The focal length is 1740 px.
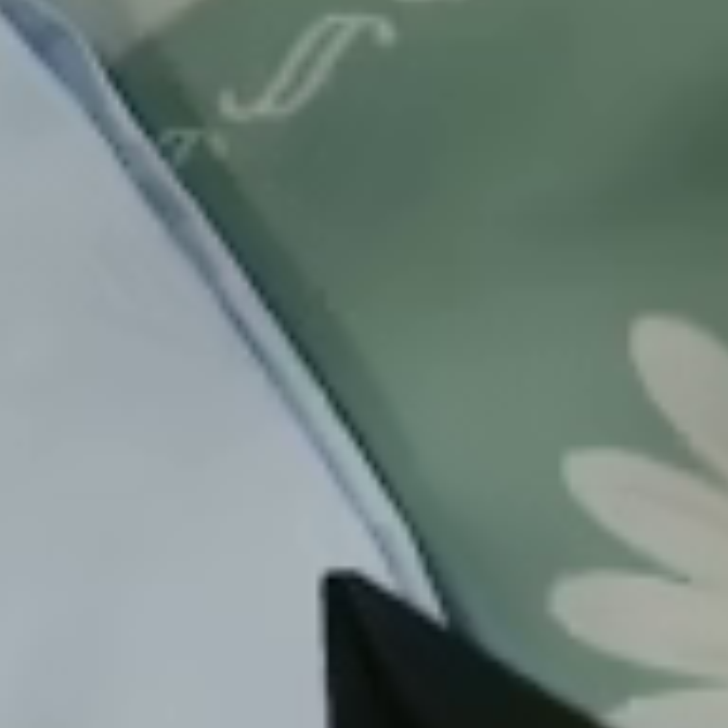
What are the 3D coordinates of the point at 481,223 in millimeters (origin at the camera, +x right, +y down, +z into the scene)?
(17, -20, 256)

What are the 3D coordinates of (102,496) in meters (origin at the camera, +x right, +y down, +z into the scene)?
(-0.045, 0.023, 0.299)

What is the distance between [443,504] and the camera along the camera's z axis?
27.2 centimetres

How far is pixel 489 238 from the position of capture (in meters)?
0.256

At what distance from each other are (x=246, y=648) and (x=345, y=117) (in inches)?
3.59

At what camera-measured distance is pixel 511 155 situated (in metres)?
0.251

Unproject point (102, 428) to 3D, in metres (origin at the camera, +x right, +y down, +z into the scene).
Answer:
(-0.045, 0.011, 0.296)

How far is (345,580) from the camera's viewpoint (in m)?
0.196

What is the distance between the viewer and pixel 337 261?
270 millimetres

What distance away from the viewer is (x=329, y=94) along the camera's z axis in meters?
0.263

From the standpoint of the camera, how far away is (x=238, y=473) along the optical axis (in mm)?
284

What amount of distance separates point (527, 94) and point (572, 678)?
86 mm

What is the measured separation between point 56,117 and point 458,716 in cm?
16.1

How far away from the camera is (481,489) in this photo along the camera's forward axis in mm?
268

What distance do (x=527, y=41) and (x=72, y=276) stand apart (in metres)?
0.091

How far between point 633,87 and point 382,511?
75 mm

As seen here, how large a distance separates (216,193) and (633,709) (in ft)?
0.326

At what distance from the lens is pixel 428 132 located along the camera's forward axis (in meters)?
0.257
